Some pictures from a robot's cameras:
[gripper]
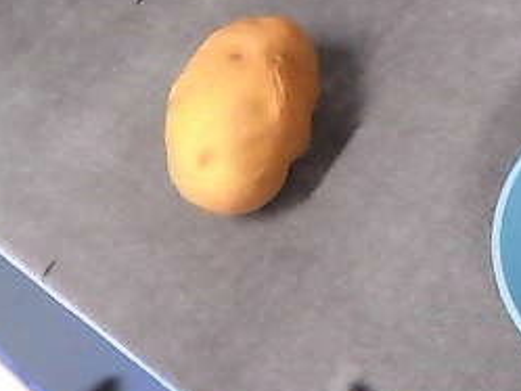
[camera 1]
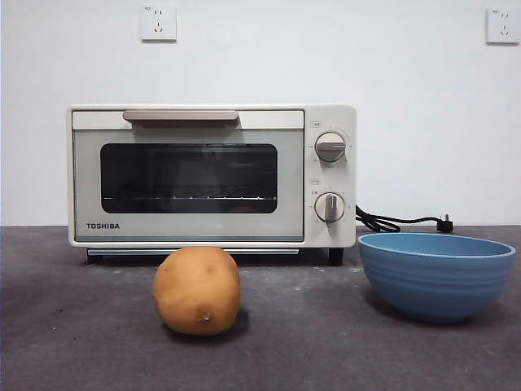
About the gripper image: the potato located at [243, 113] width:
2.6 inches
